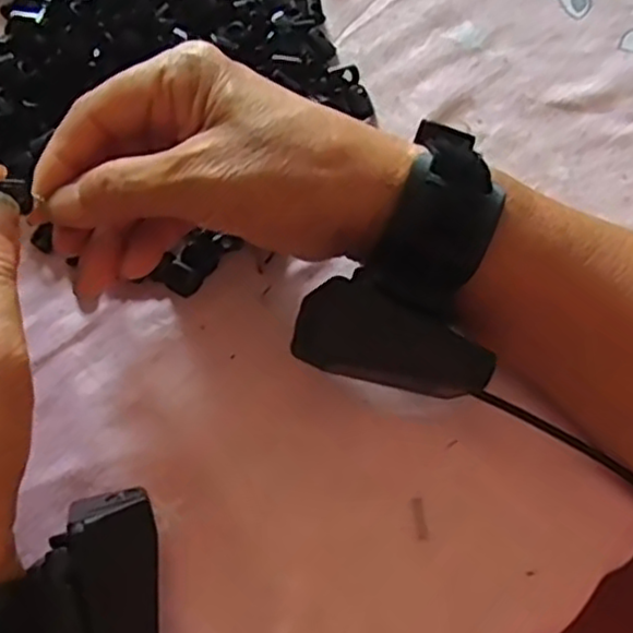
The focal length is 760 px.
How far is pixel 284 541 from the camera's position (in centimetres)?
30.4

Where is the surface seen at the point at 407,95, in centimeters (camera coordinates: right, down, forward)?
(4.3, -10.5, 36.1)

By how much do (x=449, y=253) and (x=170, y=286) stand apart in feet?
0.406

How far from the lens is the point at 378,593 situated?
12.00 inches

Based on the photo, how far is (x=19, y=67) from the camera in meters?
0.330

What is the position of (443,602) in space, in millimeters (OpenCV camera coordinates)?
(49, 110, 306)

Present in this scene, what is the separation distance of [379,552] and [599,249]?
14.3 centimetres

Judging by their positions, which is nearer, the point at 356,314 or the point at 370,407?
the point at 356,314

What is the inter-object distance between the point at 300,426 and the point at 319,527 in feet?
0.131

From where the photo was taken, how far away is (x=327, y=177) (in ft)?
0.847

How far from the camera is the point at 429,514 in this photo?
31.2 cm

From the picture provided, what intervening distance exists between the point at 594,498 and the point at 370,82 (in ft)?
0.677

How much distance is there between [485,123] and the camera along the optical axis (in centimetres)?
36.1

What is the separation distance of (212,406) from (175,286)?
0.180ft

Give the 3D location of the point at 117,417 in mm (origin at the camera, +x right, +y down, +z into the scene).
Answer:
(-80, 41, 308)

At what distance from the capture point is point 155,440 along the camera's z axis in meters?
0.305

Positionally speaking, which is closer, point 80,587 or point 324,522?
point 80,587

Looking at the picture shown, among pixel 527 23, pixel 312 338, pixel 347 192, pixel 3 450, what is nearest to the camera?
pixel 3 450

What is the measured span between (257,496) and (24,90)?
20.3cm

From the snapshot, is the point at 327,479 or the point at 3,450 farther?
the point at 327,479

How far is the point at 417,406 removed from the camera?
320 millimetres

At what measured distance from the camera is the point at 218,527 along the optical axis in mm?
301

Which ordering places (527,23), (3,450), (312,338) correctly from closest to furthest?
(3,450), (312,338), (527,23)
